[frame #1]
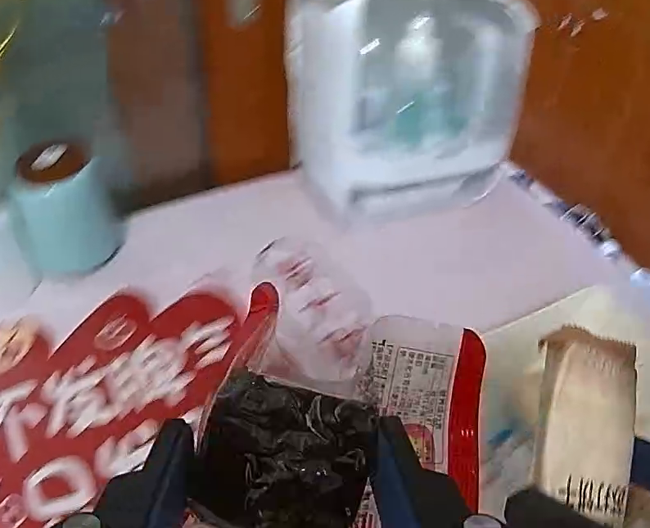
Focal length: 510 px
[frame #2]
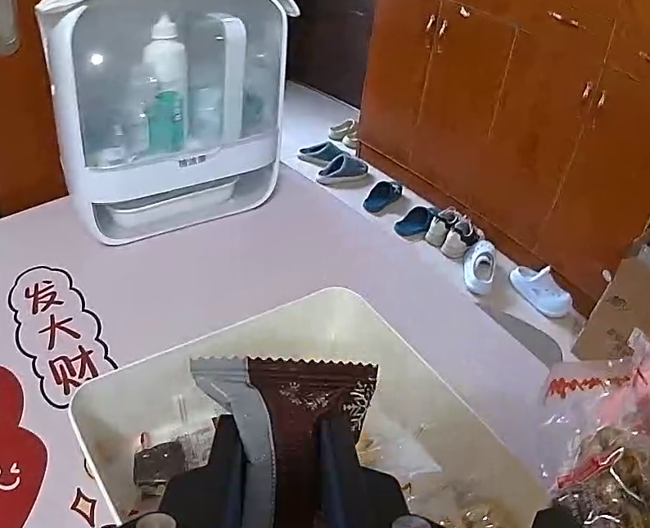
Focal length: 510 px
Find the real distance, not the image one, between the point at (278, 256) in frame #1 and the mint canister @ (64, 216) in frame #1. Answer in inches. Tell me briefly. 10 inches
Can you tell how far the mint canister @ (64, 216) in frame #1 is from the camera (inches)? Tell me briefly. 19 inches or so.
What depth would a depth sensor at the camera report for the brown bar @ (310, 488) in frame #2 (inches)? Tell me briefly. Roughly 4 inches from the viewpoint.
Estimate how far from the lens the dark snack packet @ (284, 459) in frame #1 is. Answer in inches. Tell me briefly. 4 inches, roughly.
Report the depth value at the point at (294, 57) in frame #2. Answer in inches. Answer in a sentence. That's 130 inches.
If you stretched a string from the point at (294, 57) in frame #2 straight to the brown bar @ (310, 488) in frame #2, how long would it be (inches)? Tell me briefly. About 139 inches apart.
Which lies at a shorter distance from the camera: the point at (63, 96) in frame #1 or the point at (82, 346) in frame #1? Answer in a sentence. I'd say the point at (82, 346) in frame #1.
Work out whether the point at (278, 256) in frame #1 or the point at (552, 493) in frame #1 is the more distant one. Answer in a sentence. The more distant is the point at (278, 256) in frame #1.
